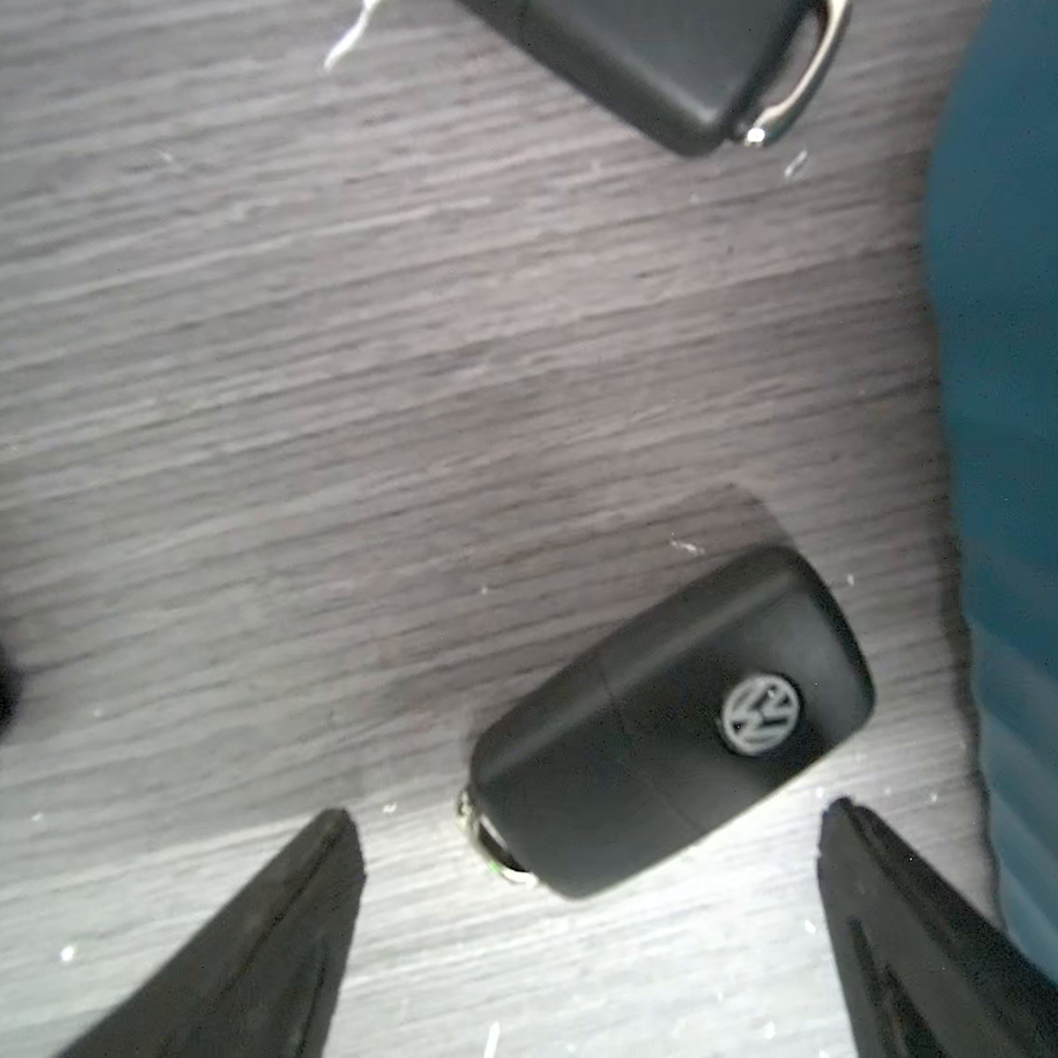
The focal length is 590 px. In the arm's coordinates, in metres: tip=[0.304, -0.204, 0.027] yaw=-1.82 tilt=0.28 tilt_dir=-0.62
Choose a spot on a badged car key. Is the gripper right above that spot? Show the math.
Badged car key: pixel (671, 725)
Spot straight below the gripper: (580, 840)
Offset right in the image ≈ 0.013 m
Offset up in the image ≈ 0.020 m
Image right, in the arm's axes = (cos(yaw), sin(yaw)) = (cos(-1.82), sin(-1.82)) = (-0.247, -0.969)
Image up, in the arm's axes = (-sin(yaw), cos(yaw)) = (0.969, -0.247)
Move = offset right × image right + offset up × image up = 0.013 × (-0.247, -0.969) + 0.020 × (0.969, -0.247) = (0.016, -0.018) m
New position = tip + move = (0.304, -0.204) + (0.016, -0.018) = (0.320, -0.222) m
Distance to move = √(0.016² + (-0.018)²) = 0.024 m
Lined up (within 0.02 m)? 0.024 ≥ 0.02, so no
